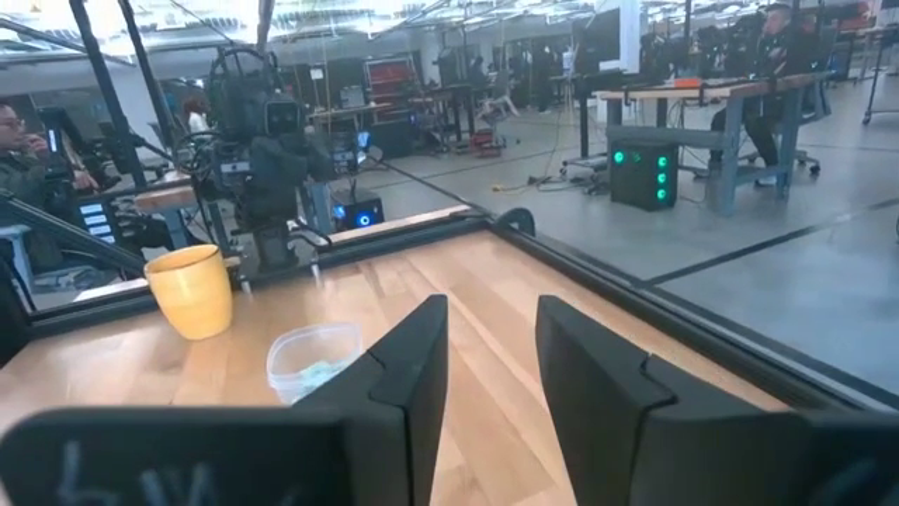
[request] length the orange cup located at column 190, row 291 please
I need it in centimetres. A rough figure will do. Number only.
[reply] 12
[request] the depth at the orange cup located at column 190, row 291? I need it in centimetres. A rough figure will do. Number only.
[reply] 54
